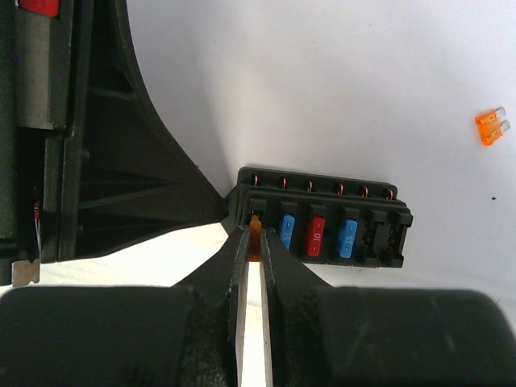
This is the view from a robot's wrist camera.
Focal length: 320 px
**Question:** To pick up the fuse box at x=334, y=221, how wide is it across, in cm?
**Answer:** Maybe 4.7 cm.

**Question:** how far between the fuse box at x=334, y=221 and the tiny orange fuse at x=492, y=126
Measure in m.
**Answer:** 0.119 m or so.

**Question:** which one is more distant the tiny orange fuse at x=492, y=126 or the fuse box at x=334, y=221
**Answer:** The tiny orange fuse is deeper.

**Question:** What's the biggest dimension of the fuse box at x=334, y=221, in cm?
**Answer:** around 9.4 cm

